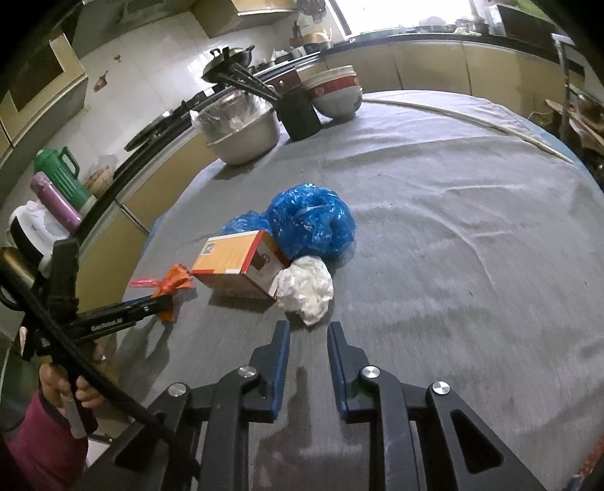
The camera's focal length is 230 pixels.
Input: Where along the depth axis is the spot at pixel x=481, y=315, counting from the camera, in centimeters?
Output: 12.7 centimeters
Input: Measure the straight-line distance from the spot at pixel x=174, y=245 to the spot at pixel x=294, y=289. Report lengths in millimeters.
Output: 306 millimeters
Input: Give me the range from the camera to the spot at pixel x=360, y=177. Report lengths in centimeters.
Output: 27.0 centimeters
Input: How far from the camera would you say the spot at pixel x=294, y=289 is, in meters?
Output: 0.166 meters
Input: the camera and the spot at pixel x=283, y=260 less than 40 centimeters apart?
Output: Yes
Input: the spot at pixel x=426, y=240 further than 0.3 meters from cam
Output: No
